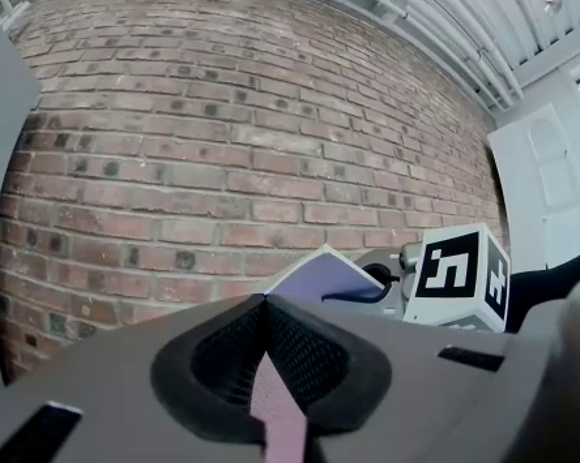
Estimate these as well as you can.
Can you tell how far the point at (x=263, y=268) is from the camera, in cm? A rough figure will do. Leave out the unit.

42

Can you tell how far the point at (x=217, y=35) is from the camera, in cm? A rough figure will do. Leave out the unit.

40

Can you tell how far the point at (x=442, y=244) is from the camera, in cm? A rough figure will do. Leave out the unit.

15

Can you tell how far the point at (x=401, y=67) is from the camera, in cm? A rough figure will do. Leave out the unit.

75

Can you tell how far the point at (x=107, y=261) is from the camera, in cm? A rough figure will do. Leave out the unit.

30

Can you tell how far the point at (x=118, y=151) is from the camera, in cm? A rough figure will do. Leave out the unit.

31

